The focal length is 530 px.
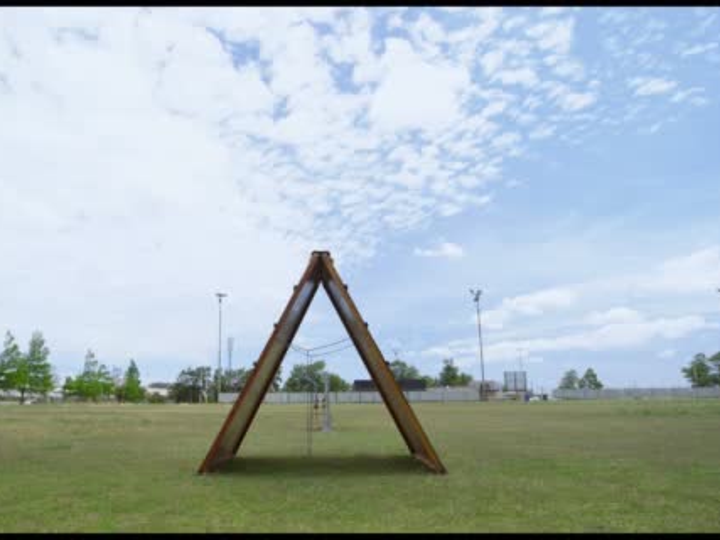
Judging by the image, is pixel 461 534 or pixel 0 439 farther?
pixel 0 439

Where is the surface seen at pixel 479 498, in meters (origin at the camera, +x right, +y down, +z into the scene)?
(1.01, 1.96, 4.68)

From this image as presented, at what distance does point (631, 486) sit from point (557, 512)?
5.67 ft

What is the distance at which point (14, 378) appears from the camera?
55.9 meters

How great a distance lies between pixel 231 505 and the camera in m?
4.16

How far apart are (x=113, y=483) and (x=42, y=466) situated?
5.96ft

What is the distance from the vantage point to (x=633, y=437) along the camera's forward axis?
38.3 feet

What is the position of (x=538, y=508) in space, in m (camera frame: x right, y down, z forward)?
(1.38, 1.87, 4.32)

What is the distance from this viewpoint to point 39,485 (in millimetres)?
4903

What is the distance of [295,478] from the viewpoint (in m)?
5.68

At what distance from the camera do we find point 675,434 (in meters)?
12.4

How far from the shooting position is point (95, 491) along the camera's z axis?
4643mm

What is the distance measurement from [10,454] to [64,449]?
94 centimetres

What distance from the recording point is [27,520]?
3526 mm

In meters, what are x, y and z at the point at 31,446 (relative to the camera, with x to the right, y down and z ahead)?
(-5.62, 3.02, 8.67)

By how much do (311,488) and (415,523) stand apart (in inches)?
63.8

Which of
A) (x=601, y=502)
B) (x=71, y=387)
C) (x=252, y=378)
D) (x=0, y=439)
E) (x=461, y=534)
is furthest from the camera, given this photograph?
(x=71, y=387)

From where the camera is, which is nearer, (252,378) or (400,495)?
(400,495)

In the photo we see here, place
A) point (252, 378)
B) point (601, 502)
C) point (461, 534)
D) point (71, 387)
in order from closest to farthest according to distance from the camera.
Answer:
point (461, 534) < point (601, 502) < point (252, 378) < point (71, 387)

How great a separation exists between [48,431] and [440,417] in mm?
15358

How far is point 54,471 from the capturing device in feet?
19.0

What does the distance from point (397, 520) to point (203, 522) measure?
134 centimetres

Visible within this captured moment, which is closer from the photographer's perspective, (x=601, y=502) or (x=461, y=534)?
(x=461, y=534)
